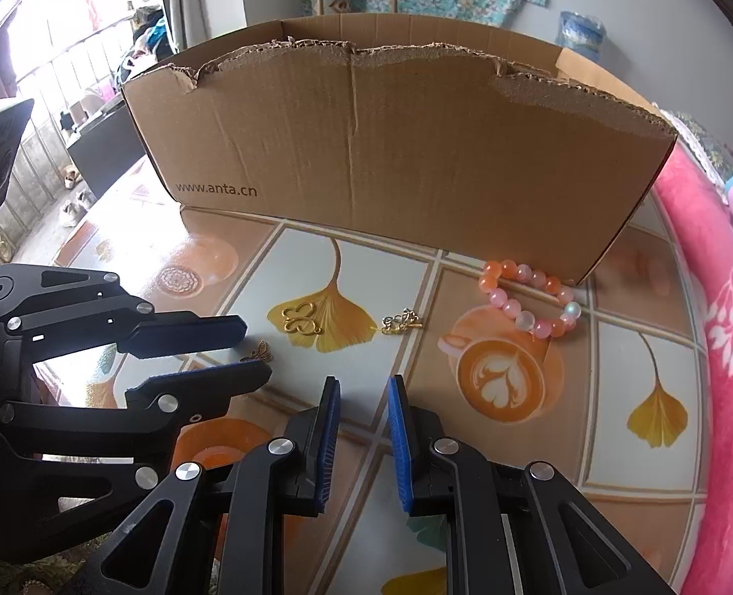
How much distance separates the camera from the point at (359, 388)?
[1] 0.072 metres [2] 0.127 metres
2
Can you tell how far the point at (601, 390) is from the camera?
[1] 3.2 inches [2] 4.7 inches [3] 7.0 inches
2
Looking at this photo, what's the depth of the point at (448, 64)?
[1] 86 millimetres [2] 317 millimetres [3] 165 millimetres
1
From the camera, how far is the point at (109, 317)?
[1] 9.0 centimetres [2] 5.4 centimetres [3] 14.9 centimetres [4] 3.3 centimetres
1
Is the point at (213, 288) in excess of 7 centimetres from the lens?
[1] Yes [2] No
1
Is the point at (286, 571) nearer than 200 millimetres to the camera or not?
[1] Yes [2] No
1
